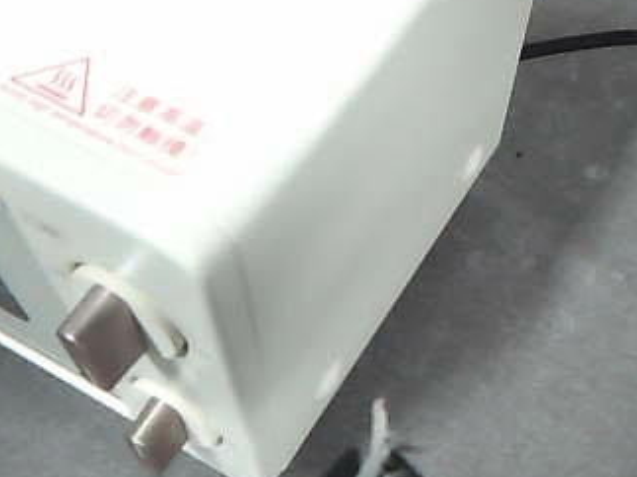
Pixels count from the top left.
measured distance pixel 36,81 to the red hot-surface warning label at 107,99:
18 mm.
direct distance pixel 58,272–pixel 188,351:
42 mm.
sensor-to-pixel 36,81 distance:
218 mm.
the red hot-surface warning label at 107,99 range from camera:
215 mm.
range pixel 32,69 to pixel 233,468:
167 mm.
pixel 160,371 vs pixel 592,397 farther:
Pixel 592,397.
